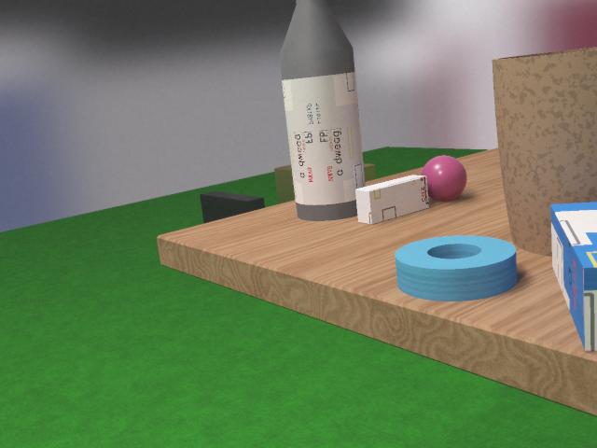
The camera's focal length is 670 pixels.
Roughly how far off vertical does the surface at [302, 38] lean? 26°
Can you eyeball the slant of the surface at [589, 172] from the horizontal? 86°
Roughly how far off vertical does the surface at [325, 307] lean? 0°
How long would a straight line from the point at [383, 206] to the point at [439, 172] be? 72mm
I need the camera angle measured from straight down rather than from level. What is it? 77°
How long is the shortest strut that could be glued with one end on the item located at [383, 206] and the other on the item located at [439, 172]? 9mm
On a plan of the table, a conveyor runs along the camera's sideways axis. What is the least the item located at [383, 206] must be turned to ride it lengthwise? 36°
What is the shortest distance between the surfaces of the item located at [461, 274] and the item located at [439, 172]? 178mm
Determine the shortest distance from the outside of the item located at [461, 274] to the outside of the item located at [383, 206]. 133mm
